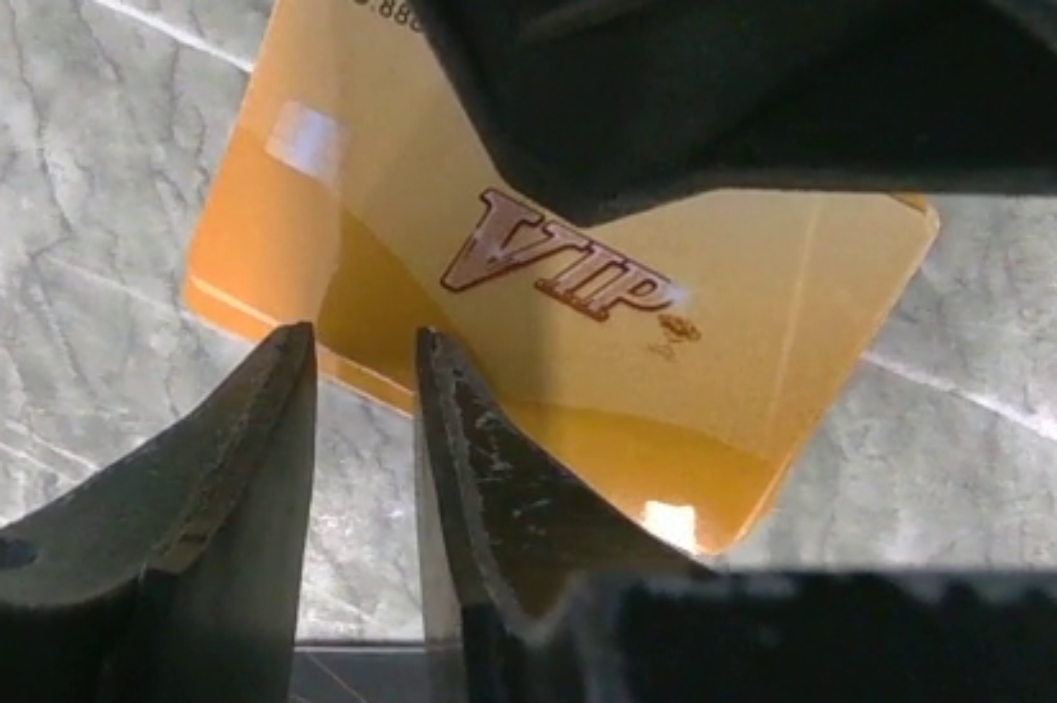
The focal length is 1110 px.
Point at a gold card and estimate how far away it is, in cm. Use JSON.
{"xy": [664, 331], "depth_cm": 14.3}
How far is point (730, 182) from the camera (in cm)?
9.9
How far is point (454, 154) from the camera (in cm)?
14.5
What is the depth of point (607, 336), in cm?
14.5
